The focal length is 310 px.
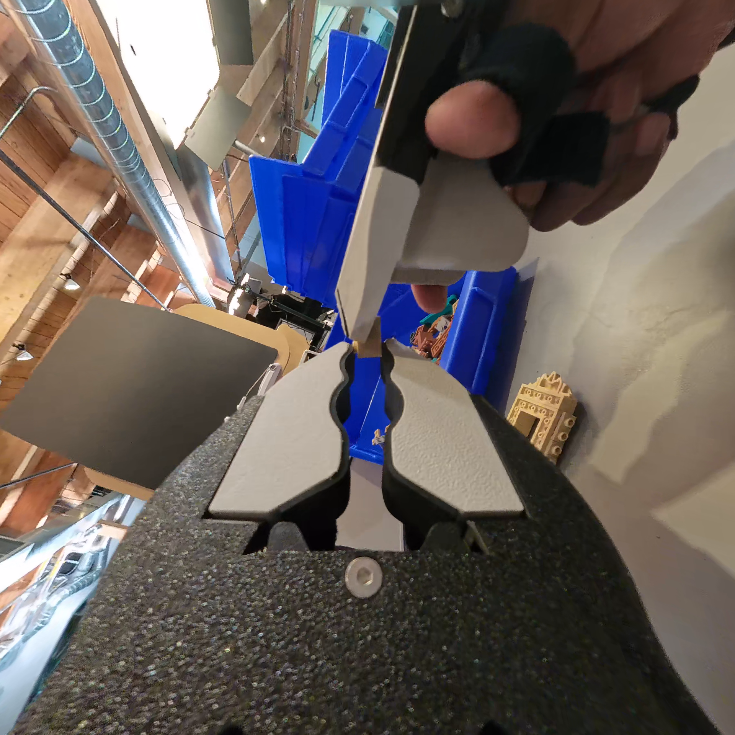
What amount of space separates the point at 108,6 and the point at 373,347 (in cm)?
61.4

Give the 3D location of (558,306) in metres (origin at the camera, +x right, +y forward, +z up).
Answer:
(0.132, 0.213, 0.042)

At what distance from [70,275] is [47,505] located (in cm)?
331.2

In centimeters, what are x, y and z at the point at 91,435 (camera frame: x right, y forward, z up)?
(-45.7, 51.1, -11.2)

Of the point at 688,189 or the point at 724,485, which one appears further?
the point at 688,189

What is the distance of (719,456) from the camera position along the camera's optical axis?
113 mm

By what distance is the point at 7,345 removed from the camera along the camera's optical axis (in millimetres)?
2626

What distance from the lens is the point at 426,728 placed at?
0.119 feet

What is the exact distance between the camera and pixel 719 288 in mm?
133

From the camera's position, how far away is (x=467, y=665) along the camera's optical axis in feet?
0.134

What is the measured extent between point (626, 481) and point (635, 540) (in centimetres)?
2.3

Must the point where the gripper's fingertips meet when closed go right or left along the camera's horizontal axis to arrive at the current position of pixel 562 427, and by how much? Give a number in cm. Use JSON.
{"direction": "right", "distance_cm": 10.4}

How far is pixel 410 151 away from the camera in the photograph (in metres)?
0.087

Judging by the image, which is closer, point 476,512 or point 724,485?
point 476,512

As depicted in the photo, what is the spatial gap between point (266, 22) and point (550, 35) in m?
7.008

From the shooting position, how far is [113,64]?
7.243 feet

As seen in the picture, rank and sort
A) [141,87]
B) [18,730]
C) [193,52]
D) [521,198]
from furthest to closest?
[193,52]
[141,87]
[521,198]
[18,730]

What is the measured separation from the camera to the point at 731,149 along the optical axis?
0.499 ft

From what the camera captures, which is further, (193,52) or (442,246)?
(193,52)

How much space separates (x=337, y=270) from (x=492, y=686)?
456 millimetres

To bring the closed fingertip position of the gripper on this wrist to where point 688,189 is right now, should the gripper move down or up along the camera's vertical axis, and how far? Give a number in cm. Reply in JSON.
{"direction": "up", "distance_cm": 8.5}

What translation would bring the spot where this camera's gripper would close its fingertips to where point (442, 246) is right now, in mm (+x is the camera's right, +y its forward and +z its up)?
(26, -41, 31)

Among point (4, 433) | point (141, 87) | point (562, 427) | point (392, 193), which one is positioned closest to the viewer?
point (392, 193)

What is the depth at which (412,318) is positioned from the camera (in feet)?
1.410

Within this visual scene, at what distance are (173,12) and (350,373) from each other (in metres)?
0.717

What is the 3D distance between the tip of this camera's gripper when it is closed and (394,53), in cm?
10.8

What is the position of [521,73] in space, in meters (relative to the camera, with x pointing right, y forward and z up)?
(0.039, 0.077, 0.074)
